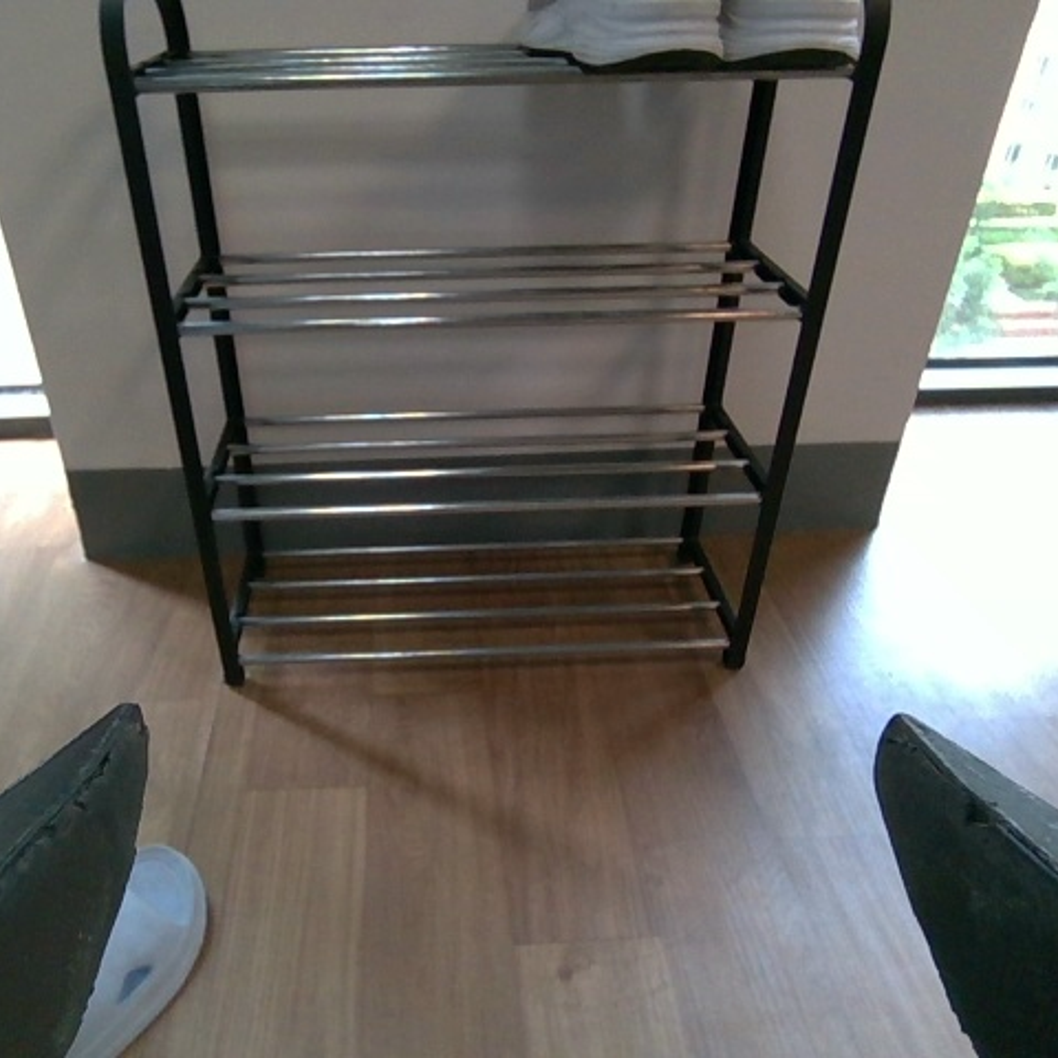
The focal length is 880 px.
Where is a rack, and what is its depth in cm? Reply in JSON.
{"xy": [569, 585], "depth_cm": 97.2}
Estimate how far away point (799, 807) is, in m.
0.705
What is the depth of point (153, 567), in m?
1.009
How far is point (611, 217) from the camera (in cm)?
82.1
